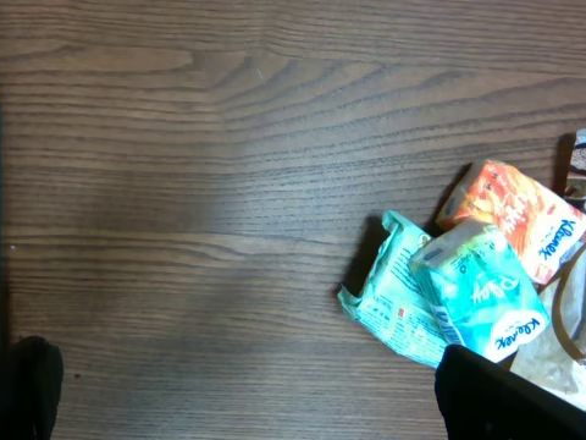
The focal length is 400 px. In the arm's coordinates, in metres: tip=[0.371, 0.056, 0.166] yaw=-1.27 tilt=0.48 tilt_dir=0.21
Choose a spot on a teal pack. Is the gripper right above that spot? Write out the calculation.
Teal pack: pixel (465, 267)
Spot straight below the gripper: (231, 276)
Offset right in the picture ~ 0.128 m
Offset up in the picture ~ 0.012 m
Picture right, in the arm's axes = (cos(yaw), sin(yaw)) = (cos(-1.27), sin(-1.27)) = (0.296, -0.955)
Picture up, in the arm's axes = (-sin(yaw), cos(yaw)) = (0.955, 0.296)
Move = offset right * picture right + offset up * picture up = 0.128 * (0.296, -0.955) + 0.012 * (0.955, 0.296) = (0.049, -0.119) m
Target = tip + move = (0.371, 0.056) + (0.049, -0.119) = (0.420, -0.063) m
Distance to move = sqrt(0.049**2 + (-0.119)**2) = 0.129 m
Lined up (within 0.02 m)? 0.129 >= 0.02, so no
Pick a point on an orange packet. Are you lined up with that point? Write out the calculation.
Orange packet: pixel (497, 196)
Spot straight below the gripper: (231, 276)
Offset right in the picture ~ 0.168 m
Offset up in the picture ~ 0.056 m
Picture right, in the arm's axes = (cos(yaw), sin(yaw)) = (cos(-1.27), sin(-1.27)) = (0.296, -0.955)
Picture up, in the arm's axes = (-sin(yaw), cos(yaw)) = (0.955, 0.296)
Move = offset right * picture right + offset up * picture up = 0.168 * (0.296, -0.955) + 0.056 * (0.955, 0.296) = (0.103, -0.144) m
Target = tip + move = (0.371, 0.056) + (0.103, -0.144) = (0.474, -0.088) m
Distance to move = sqrt(0.103**2 + (-0.144)**2) = 0.177 m
Lined up (within 0.02 m)? 0.177 >= 0.02, so no
